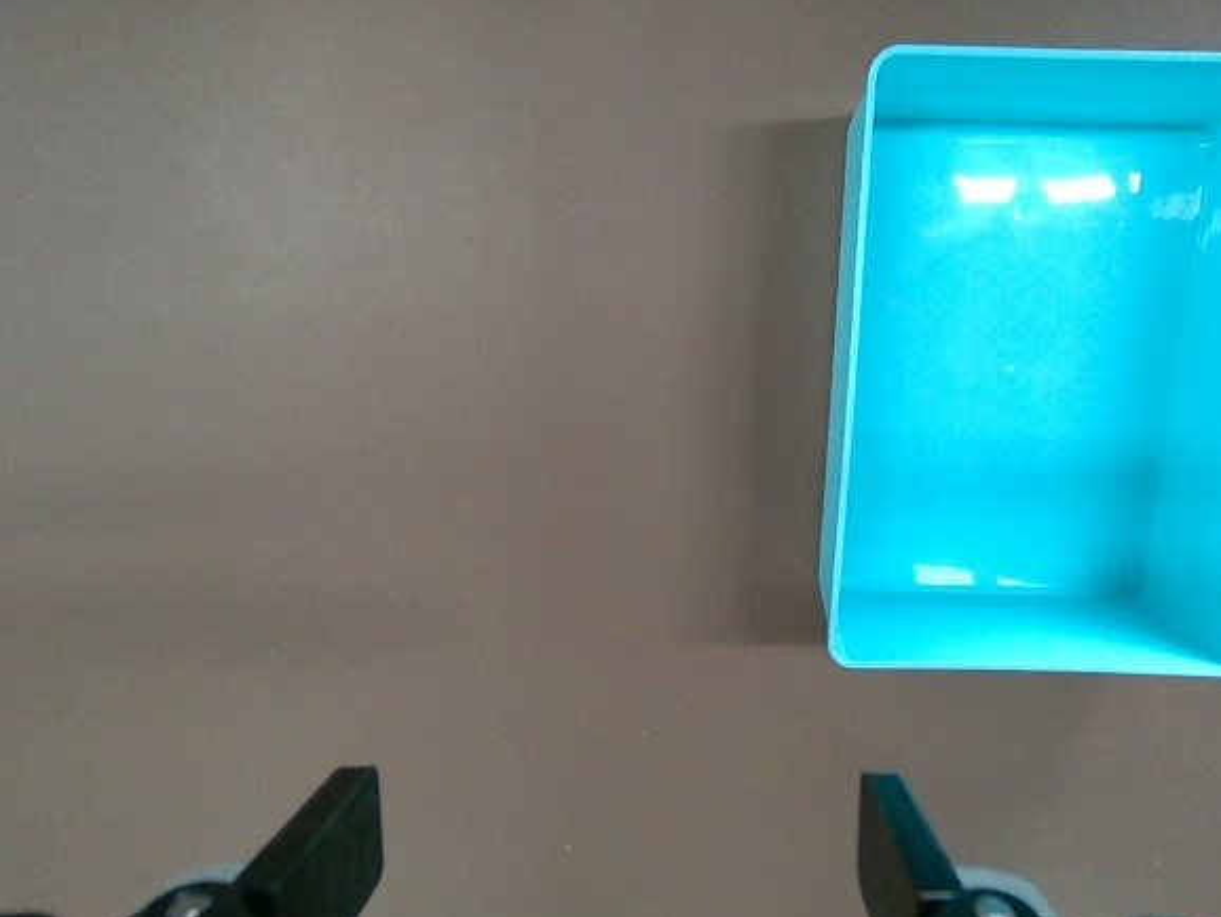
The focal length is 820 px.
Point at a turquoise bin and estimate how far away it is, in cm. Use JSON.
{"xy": [1091, 235], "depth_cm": 49.9}
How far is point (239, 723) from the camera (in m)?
0.58
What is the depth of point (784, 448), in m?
0.53
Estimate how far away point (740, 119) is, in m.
0.49
